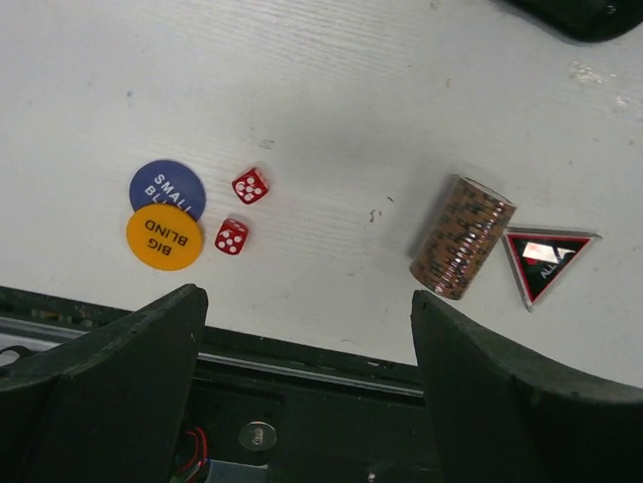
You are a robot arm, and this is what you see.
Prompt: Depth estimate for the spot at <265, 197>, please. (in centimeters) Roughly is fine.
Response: 28 cm.

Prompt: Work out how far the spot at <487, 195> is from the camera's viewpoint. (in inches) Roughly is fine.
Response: 10 in.

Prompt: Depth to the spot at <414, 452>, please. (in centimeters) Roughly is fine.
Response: 36 cm.

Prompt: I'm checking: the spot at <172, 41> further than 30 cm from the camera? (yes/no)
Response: No.

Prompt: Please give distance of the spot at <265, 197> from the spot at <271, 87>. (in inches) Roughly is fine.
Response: 3 in.

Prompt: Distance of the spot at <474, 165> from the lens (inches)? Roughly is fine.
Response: 11 in.

